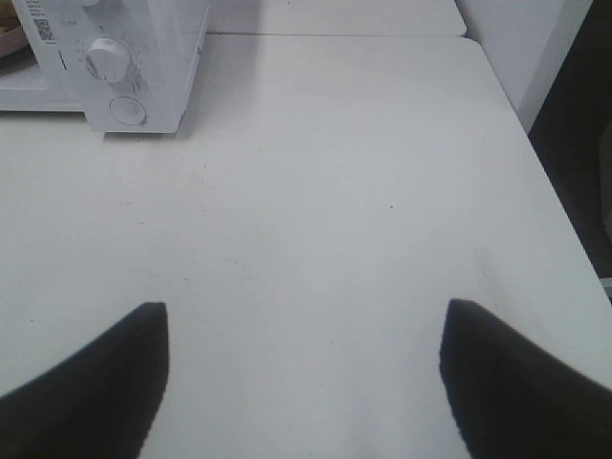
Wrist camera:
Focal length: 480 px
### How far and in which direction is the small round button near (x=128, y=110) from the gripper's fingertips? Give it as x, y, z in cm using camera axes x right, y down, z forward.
(-18.5, -13.6, 37.9)

